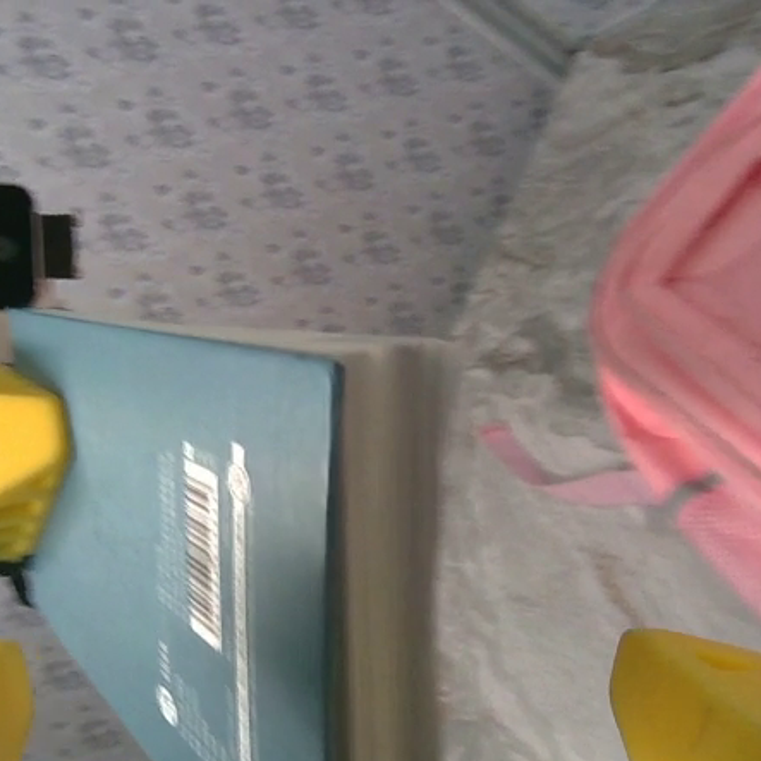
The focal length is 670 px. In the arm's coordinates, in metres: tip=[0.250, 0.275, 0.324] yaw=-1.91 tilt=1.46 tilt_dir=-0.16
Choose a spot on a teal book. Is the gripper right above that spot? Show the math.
Teal book: at (191, 550)
Going straight down, the gripper lands at: (320, 667)
Error right in the picture ~ -0.012 m
Error up in the picture ~ 0.022 m
Picture right, in the arm's axes = (cos(yaw), sin(yaw)) = (cos(-1.91), sin(-1.91)) = (-0.333, -0.943)
Picture up, in the arm's axes = (-sin(yaw), cos(yaw)) = (0.943, -0.333)
Move = error right * picture right + error up * picture up = -0.012 * (-0.333, -0.943) + 0.022 * (0.943, -0.333) = (0.025, 0.004) m
New position = tip + move = (0.250, 0.275) + (0.025, 0.004) = (0.275, 0.279) m
Length of the move = sqrt(0.025**2 + 0.004**2) = 0.025 m
Lined up (within 0.02 m)? 0.025 >= 0.02, so no
